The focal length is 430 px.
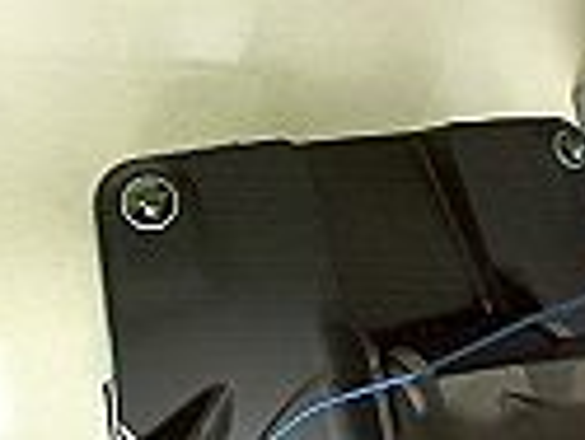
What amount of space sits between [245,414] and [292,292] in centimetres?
11.8

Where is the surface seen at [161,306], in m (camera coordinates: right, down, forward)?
(-0.122, 0.081, 0.397)

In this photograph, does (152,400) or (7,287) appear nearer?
(152,400)

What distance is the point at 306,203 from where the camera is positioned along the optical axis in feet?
1.47

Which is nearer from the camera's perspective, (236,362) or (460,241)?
(236,362)

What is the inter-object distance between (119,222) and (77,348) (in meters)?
0.33

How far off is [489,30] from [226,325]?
0.93 meters

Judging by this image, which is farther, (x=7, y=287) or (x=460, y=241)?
(x=7, y=287)

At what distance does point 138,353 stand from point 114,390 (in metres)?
0.04

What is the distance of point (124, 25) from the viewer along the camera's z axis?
0.74 m

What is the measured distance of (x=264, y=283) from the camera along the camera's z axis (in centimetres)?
41.8

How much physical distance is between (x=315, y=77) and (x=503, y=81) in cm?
44.4

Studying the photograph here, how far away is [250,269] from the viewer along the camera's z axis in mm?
420

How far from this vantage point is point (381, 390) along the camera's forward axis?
0.36 metres

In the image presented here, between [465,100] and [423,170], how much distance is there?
1.506 feet

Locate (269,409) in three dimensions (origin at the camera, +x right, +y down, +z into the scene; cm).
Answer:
(-2.1, 17.2, 38.4)

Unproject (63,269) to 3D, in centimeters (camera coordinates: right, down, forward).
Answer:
(-34.7, 7.5, 64.4)

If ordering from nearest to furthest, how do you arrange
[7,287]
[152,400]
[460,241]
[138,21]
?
[152,400] < [460,241] < [7,287] < [138,21]

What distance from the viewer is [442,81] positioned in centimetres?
90.5

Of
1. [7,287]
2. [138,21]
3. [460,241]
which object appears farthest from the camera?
[138,21]

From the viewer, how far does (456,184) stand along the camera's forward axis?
0.52 metres

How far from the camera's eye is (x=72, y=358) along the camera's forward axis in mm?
622

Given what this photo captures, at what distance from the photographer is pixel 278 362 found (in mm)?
397
